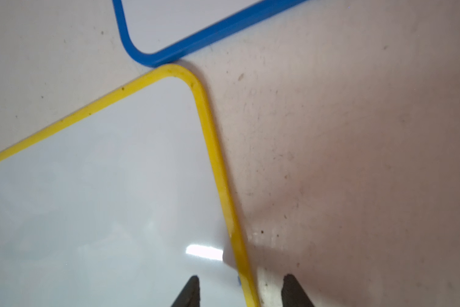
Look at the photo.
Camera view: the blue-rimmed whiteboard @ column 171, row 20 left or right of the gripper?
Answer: left
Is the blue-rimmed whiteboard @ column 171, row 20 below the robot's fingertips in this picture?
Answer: no
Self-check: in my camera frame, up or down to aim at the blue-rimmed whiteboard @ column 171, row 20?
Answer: up
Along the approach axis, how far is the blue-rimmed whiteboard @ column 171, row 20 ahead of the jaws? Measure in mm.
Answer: 71 millimeters
